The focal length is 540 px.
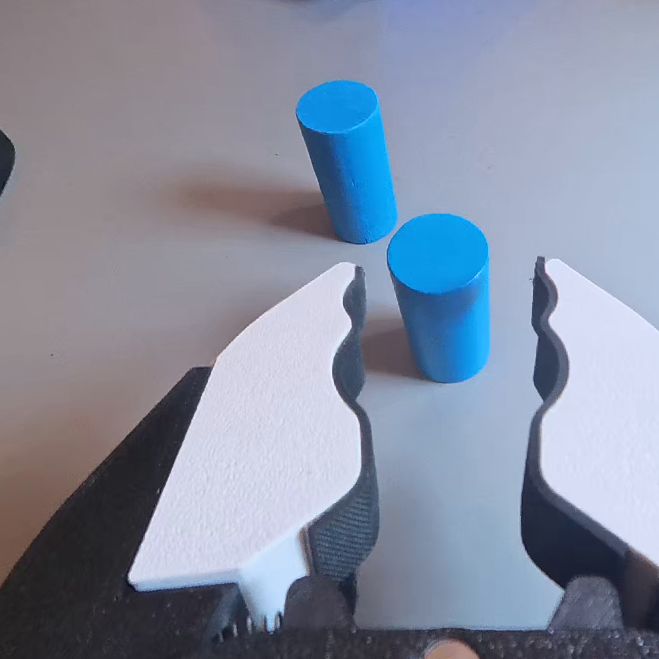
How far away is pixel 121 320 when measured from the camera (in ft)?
0.806

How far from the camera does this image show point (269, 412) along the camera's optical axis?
0.089m

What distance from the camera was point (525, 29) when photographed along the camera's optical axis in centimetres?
28.6

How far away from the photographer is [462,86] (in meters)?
0.273

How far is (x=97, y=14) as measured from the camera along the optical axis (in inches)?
15.00

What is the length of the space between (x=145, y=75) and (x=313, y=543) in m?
0.333

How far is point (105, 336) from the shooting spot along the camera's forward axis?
24.3 cm

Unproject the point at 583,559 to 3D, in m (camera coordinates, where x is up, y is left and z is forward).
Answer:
(-0.030, -0.033, 0.065)

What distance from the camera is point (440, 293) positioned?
14.3cm

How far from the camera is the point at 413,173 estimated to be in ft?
0.819

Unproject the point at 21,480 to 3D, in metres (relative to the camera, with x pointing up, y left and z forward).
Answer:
(-0.051, 0.101, 0.219)

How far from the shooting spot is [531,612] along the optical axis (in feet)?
0.498

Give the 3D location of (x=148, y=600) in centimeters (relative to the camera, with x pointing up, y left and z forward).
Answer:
(-3.0, 1.8, 6.8)
